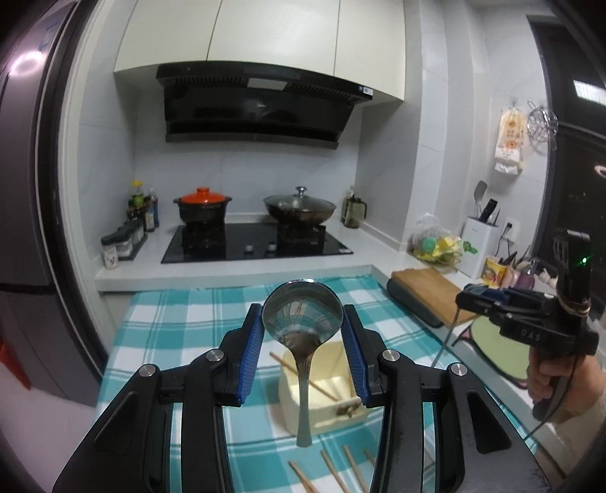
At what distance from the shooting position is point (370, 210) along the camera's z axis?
1.24 meters

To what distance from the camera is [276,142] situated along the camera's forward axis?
1.09m

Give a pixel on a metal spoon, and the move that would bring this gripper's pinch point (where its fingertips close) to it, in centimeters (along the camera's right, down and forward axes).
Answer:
(302, 319), offset (0.1, -0.4, -2.6)

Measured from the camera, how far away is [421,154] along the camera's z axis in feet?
2.85

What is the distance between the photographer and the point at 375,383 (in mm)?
65

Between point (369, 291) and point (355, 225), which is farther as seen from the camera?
point (355, 225)

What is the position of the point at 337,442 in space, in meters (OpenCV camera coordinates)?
(0.063, 0.335, 0.304)

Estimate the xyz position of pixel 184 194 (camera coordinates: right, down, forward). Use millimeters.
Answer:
(-607, -292, 1082)

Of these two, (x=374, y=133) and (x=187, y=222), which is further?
(x=374, y=133)

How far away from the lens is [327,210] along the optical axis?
3.153 feet

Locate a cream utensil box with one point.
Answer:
(326, 402)

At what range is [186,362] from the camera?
1.415ft

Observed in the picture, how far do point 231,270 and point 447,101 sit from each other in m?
1.23

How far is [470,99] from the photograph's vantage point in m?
0.67

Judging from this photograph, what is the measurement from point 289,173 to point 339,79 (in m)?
0.59

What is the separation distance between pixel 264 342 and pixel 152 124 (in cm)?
113.5

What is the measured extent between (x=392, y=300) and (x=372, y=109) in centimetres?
103.3

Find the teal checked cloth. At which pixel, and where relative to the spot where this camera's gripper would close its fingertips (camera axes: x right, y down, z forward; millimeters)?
[182, 322], offset (-316, 156, 414)

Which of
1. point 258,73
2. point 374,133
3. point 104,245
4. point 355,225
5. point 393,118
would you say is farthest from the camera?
point 355,225

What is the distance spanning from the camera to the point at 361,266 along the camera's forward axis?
2.856 ft
